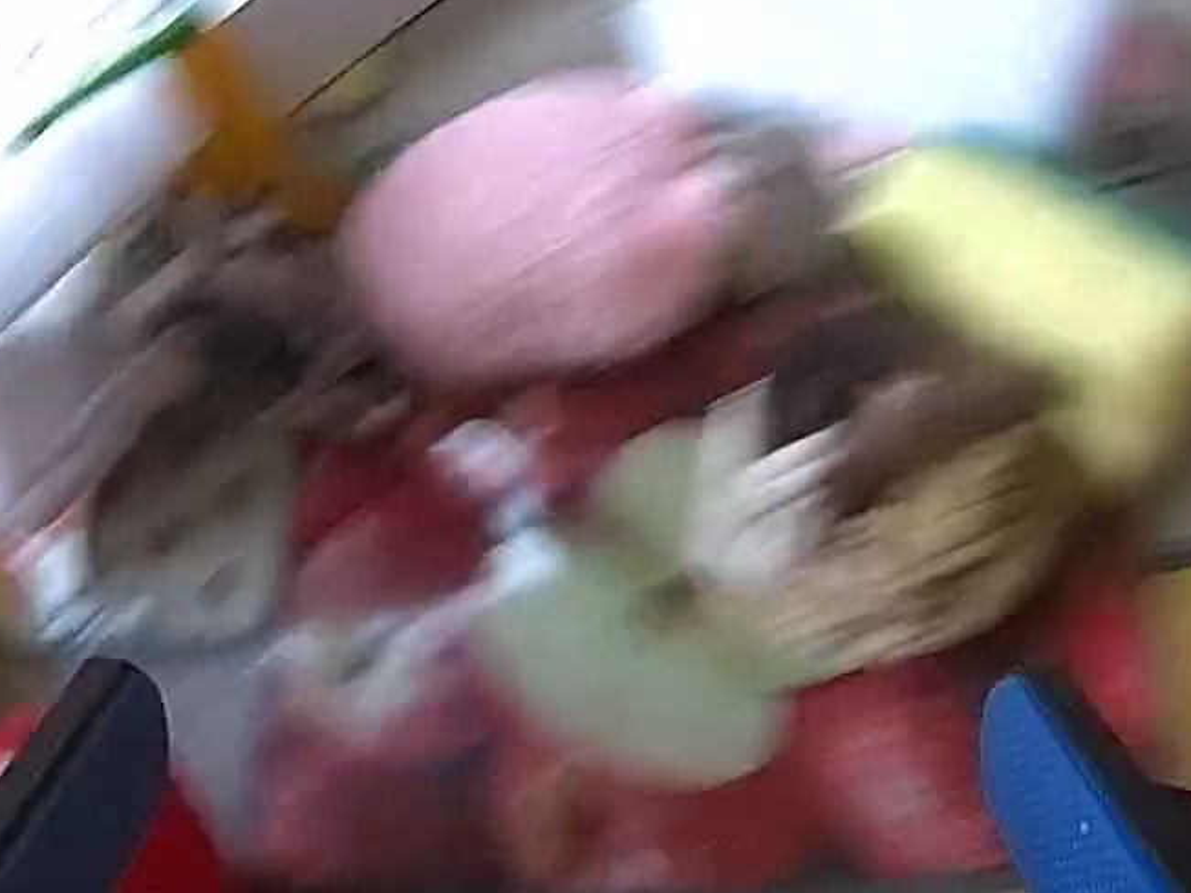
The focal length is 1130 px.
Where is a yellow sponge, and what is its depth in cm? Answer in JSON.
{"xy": [1027, 266], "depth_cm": 15.5}
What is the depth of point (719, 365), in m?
0.215
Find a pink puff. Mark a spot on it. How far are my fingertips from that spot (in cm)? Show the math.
Where the fingertips would meet: at (585, 671), depth ≈ 12.9 cm
Pink puff: at (560, 224), depth ≈ 19.5 cm
Forward = object depth − fingertip depth = 19.5 − 12.9 = 6.6 cm
Right of the fingertips ≈ -0.4 cm
Down from the fingertips ≈ -6.0 cm
Total distance = √(forward² + right² + down²) = √(6.6² + (-0.4)² + (-6.0)²) = 8.9 cm
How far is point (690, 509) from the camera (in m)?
0.199
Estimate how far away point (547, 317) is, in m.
0.188
